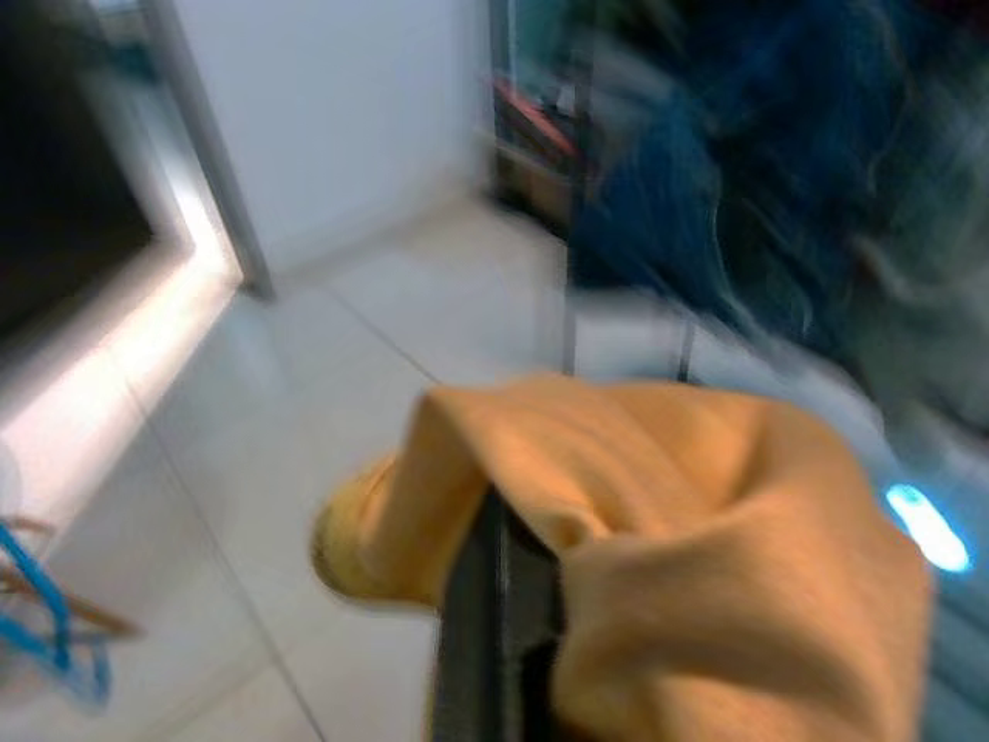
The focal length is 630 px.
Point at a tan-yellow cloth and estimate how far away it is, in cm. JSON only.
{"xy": [747, 599], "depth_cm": 6.2}
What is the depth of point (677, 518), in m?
0.07
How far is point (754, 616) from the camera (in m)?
0.06
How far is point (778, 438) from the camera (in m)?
0.10
